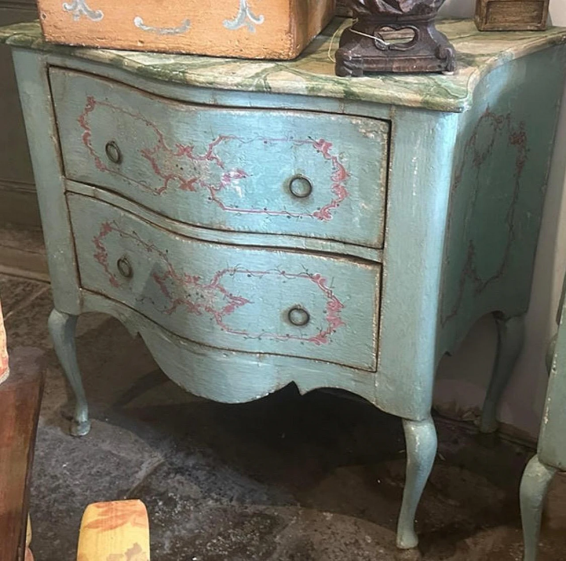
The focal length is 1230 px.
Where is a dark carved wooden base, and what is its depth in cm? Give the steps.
Position in the image: (396, 51)
Edges: (336, 51), (453, 47)
Apparent size = √((453 − 336)² + (51 − 47)²) = 117 px
Physical size ≈ 19.9 cm
Depth = focal length × physical size / apparent size = 1230 × 19.9 / 117 = 209.2 cm
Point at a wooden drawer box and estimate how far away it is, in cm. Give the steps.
Position in the image: (227, 161)
Edges: (59, 125), (383, 195)
Apparent size = √((383 − 59)² + (195 − 125)²) = 331 px
Physical size ≈ 60.1 cm
Depth = focal length × physical size / apparent size = 1230 × 60.1 / 331 = 223.3 cm
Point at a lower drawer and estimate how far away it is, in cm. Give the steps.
Position in the image: (230, 288)
Edges: (76, 246), (375, 329)
Apparent size = √((375 − 76)² + (329 − 246)²) = 310 px
Physical size ≈ 59.7 cm
Depth = focal length × physical size / apparent size = 1230 × 59.7 / 310 = 236.9 cm
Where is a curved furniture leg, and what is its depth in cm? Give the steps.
Position in the image: (414, 475)
Edges: (404, 548), (425, 419)
Apparent size = √((425 − 404)² + (548 − 419)²) = 131 px
Physical size ≈ 25.7 cm
Depth = focal length × physical size / apparent size = 1230 × 25.7 / 131 = 241.3 cm
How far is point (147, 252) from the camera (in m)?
2.432
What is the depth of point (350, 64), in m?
2.095
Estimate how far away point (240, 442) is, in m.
2.887
